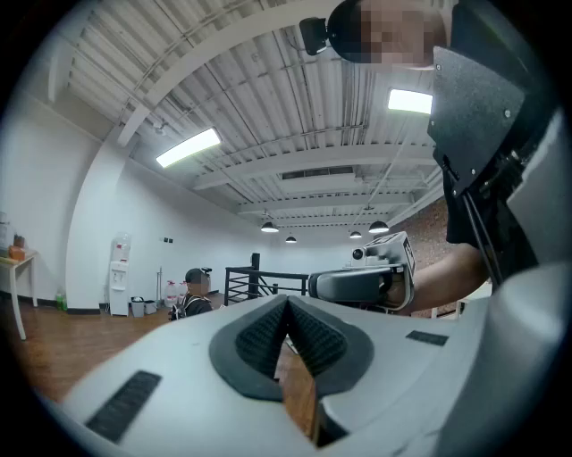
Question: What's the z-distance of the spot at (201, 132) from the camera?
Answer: 60.9 inches

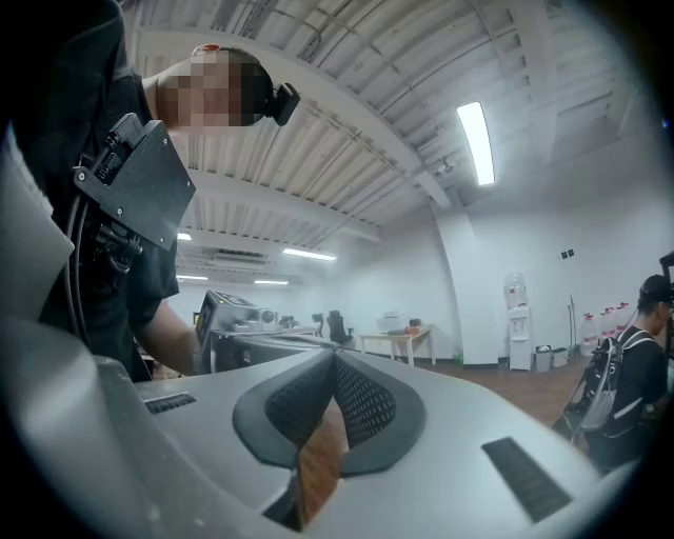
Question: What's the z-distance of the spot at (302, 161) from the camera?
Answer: 91.5 inches

